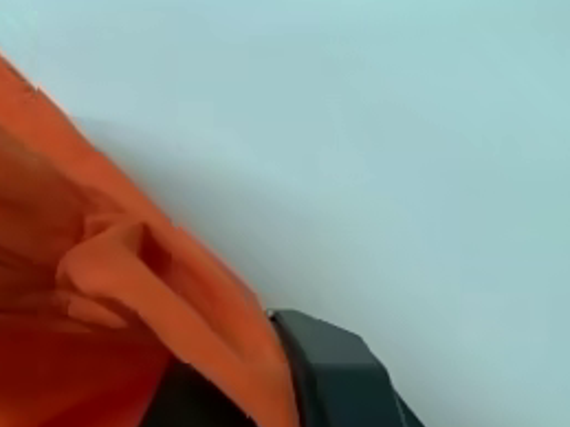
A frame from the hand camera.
the depth at the spot at pixel (335,364), in mm? Answer in JSON.
Answer:
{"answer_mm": 73}
How far away from the viewer does the spot at pixel (14,291) sit, in mm? Answer in JSON.
Answer:
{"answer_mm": 85}
From the camera, how far is the spot at pixel (282,355), in mm? Answer in JSON.
Answer:
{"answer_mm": 76}
how about the spot at pixel (31,271), is it farther than 200 millimeters from the camera
Answer in JSON.
Answer:
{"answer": false}
